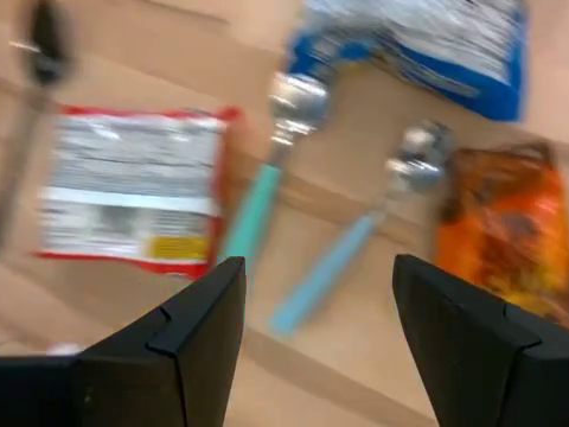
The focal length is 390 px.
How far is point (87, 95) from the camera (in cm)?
29.8
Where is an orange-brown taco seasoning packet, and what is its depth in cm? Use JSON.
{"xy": [504, 236], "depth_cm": 20.4}
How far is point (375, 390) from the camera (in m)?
0.23
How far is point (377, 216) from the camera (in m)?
0.24
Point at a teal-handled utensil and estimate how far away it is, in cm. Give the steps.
Position in the image: (415, 166)
Edge pixels: (302, 322), (444, 127)
Apparent size = √((444 − 302)² + (322 − 127)²) = 241 px
Actual size ≈ 14.5 cm
Distance = focal length × actual size / apparent size = 390 × 14.5 / 241 = 23.5 cm
